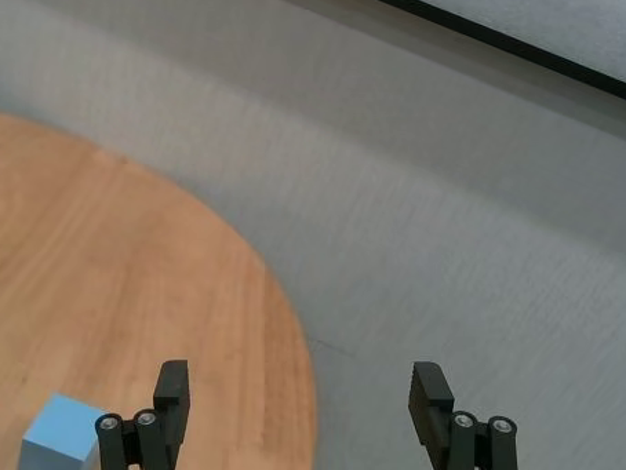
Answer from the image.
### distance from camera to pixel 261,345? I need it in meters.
0.396 meters or so.

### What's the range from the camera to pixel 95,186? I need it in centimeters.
Close to 50.1 centimeters.

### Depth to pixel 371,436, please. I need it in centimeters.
Around 66.6 centimeters.

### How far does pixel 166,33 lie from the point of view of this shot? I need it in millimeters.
Depth: 520 millimeters.

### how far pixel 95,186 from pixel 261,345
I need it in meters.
roughly 0.235 meters

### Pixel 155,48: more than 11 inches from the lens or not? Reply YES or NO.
YES

